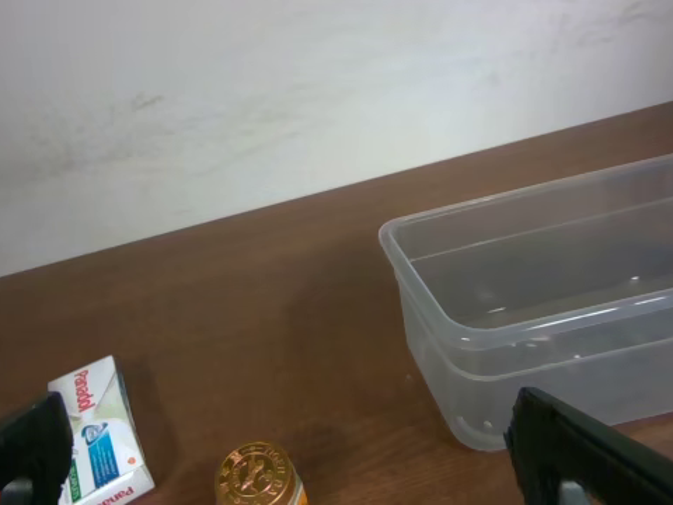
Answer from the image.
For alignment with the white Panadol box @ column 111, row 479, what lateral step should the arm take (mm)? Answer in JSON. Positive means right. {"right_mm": -107}
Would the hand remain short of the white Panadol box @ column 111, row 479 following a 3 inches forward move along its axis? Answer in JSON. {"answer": true}
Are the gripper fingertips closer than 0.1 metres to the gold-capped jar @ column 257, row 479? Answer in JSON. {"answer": false}
